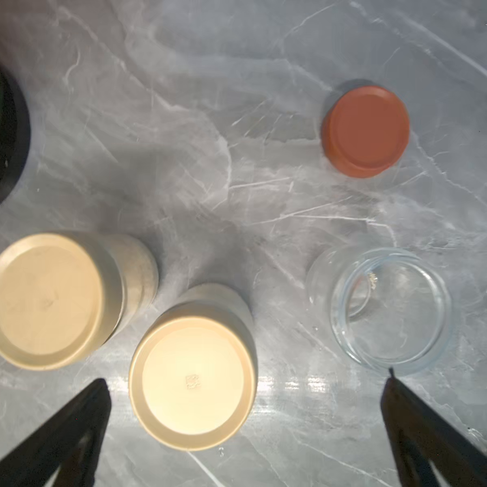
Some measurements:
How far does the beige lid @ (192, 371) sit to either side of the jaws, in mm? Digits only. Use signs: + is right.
-35
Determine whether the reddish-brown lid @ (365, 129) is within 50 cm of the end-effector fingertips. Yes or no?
yes
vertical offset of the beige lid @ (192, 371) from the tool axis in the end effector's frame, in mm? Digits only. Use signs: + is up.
-61
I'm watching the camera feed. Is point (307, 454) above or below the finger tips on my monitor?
below
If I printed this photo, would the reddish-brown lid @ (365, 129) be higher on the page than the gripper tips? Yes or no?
yes
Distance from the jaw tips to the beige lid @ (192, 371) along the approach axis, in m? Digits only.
0.058
